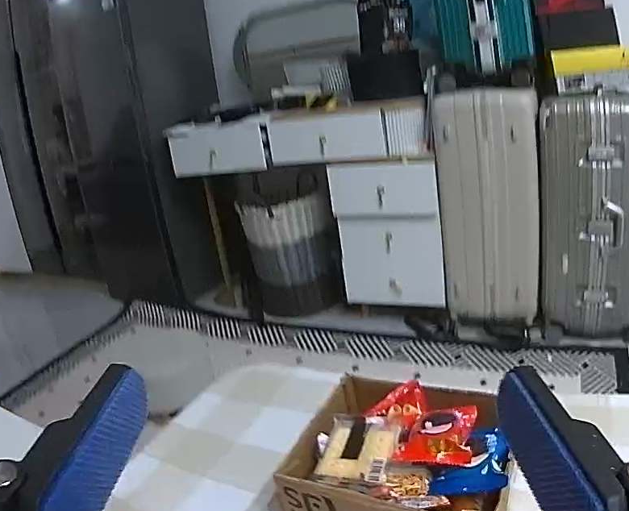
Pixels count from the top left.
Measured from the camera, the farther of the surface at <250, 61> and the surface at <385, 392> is the surface at <250, 61>.
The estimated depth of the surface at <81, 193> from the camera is 244 cm.
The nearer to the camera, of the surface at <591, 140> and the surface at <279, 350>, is the surface at <591, 140>.
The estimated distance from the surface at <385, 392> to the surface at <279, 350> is 132 cm.
